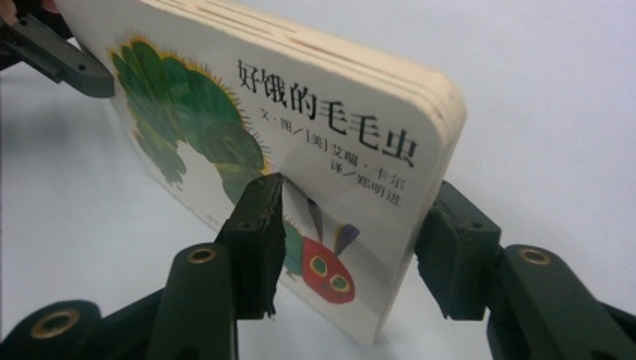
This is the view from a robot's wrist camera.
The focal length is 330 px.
[request] Work out how far pixel (332, 183) is from the camera's viewpoint. (Unit: cm) Answer in JSON.
[reply] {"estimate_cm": 8.6}
[request] Work out how far pixel (30, 222) is from the camera's viewpoint. (Unit: cm) Answer in JSON.
[reply] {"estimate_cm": 23.0}
[request] Work out how far pixel (86, 200) is from the camera's viewpoint. (Unit: cm) Answer in JSON.
[reply] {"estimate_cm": 23.1}
[request] Work out how far pixel (408, 272) is from the camera's viewpoint. (Unit: cm) Answer in JSON.
[reply] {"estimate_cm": 16.3}
[request] Work out how far pixel (242, 71) is from the camera's viewpoint. (Unit: cm) Answer in JSON.
[reply] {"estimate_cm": 8.3}
[request] Work out how far pixel (222, 53) is from the camera's viewpoint. (Unit: cm) Answer in JSON.
[reply] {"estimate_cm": 8.5}
[request] Compute the depth of pixel (488, 110) in camera coordinates. (Unit: cm) Answer in JSON.
[reply] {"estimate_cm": 20.7}
[request] Length of the straight line joining pixel (408, 272) and pixel (86, 200) in cm? Answer in JSON.
[reply] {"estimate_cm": 22.4}
